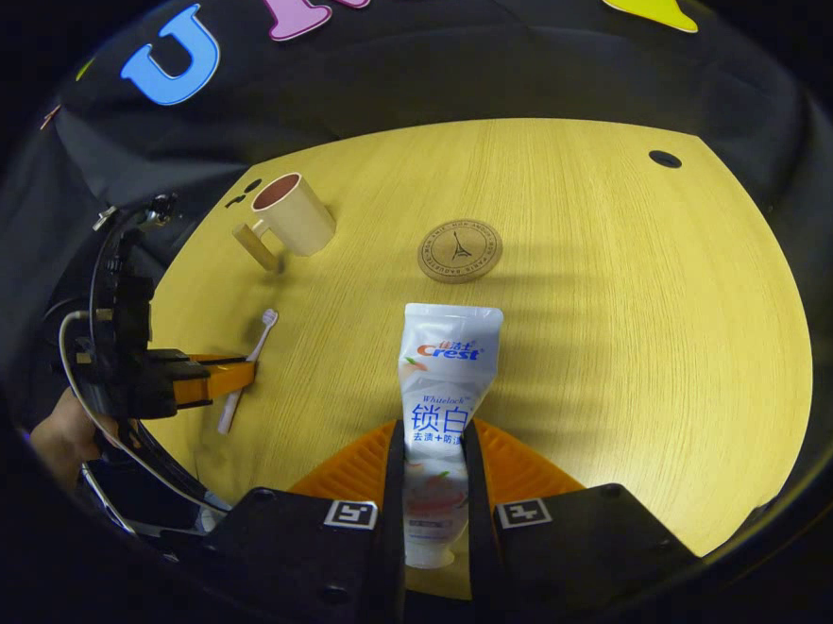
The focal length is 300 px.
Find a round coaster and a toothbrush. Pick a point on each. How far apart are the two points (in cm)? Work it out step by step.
Round coaster: pixel (461, 245), depth ~ 32.8 cm
Toothbrush: pixel (272, 314), depth ~ 33.5 cm
Difference across the image ~ 24.2 cm
Depth difference = 33.5 - 32.8 = 0.7 cm
Total distance = sqrt(difference across the image**2 + depth difference**2) = sqrt(24.2**2 + 0.7**2) = 24.2 cm
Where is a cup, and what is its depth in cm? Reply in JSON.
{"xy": [289, 208], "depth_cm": 32.6}
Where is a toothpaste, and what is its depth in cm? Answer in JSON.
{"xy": [449, 345], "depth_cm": 13.8}
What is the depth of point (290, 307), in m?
0.348
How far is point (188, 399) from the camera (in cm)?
19.6
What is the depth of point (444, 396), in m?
0.127
